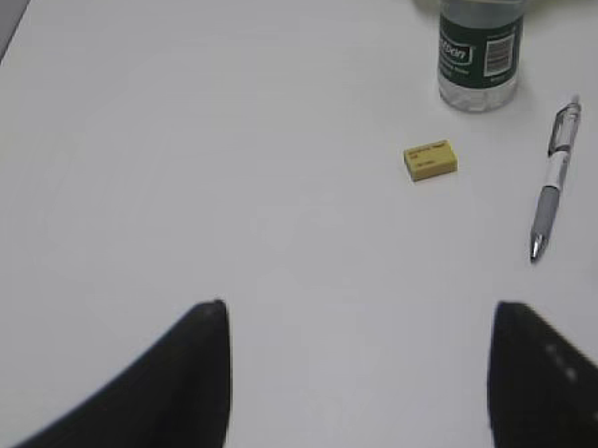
Distance, the point at (86, 334) to the point at (12, 170) in cm? Answer: 17.2cm
Does the camera see the point at (86, 334) from a shorter distance than the point at (75, 135)? Answer: yes
What is the depth value of the point at (12, 170) in cm? Answer: 51.9cm
Estimate, in the real 3D scene, the distance from the point at (75, 135) to the point at (113, 241). (in cm) Answer: 12.0cm
quick check: the point at (376, 11) or the point at (245, 340) closer to cam? Answer: the point at (245, 340)
How far from the camera would you say the point at (113, 241) is in cm? Answer: 46.1cm
distance from camera to the point at (420, 182) in cm? Answer: 44.7cm
Give the 3D distance separating the point at (376, 11) and the point at (245, 340). (in cm) Answer: 32.6cm
